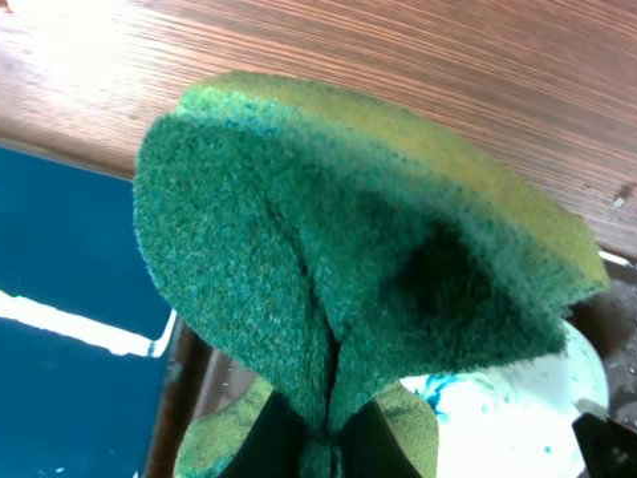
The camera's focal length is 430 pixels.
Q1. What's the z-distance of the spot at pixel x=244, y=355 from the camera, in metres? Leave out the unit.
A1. 0.077

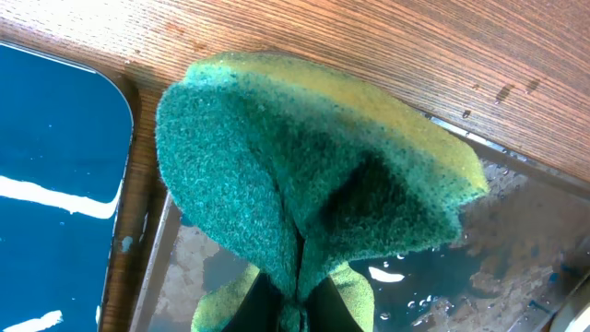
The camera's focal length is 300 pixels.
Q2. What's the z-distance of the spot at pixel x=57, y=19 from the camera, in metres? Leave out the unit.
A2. 0.157

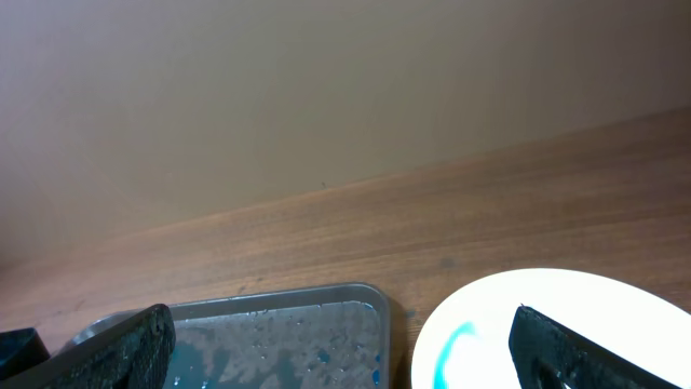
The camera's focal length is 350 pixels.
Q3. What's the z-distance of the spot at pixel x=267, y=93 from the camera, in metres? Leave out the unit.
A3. 0.585

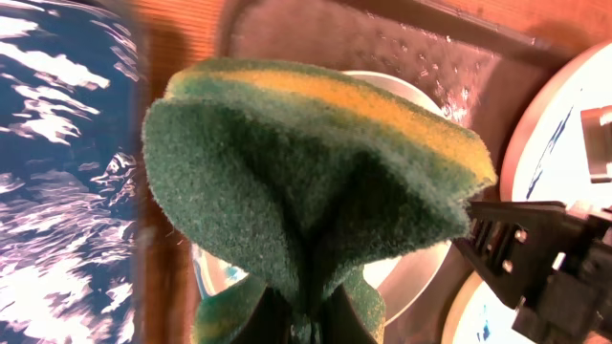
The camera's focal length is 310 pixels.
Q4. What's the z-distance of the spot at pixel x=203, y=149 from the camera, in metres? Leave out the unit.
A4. 0.065

